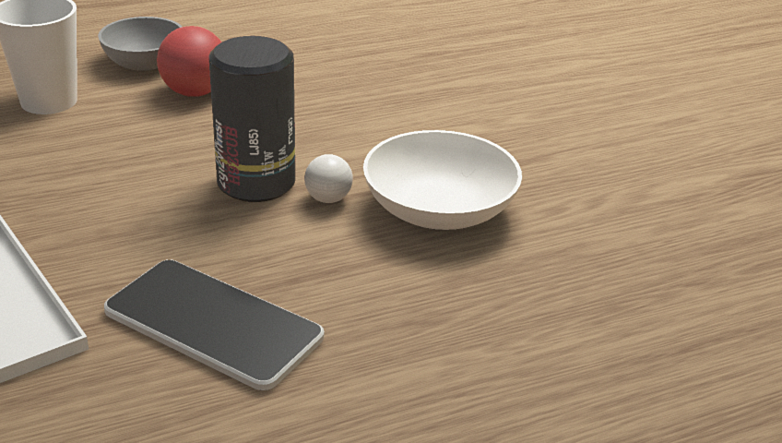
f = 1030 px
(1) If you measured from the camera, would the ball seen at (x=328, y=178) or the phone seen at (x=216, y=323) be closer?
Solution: the phone
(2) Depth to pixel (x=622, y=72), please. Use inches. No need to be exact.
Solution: 43 inches
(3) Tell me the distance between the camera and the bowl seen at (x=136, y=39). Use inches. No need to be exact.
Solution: 42 inches
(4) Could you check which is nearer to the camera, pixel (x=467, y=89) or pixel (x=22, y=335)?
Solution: pixel (x=22, y=335)
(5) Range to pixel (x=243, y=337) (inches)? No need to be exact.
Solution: 28 inches
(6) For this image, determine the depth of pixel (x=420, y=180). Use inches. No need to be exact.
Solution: 35 inches
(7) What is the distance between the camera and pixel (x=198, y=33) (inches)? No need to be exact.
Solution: 38 inches
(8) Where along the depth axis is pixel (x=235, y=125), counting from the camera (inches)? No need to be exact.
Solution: 32 inches
